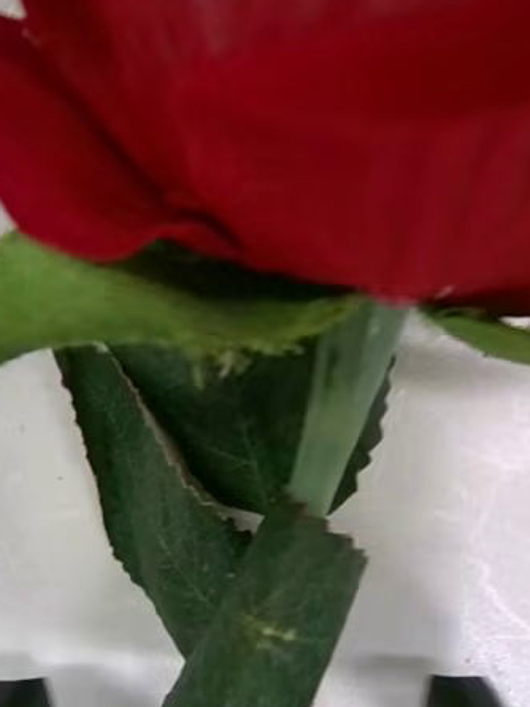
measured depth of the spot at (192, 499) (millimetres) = 88
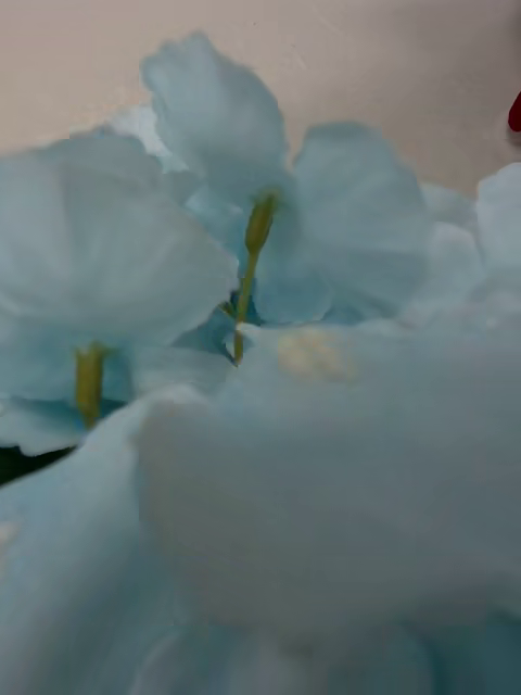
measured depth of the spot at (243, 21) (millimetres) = 136
